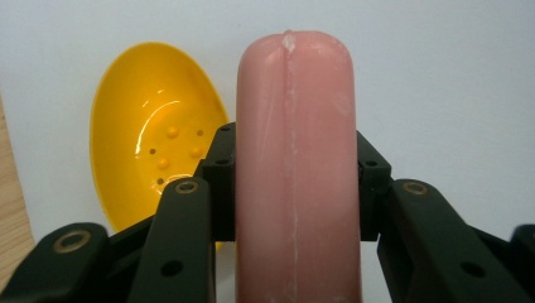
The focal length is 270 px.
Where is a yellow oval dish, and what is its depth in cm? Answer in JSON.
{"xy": [152, 144], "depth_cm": 17.0}
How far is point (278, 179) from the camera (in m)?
0.069
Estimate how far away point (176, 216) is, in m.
0.066
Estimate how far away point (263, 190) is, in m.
0.070
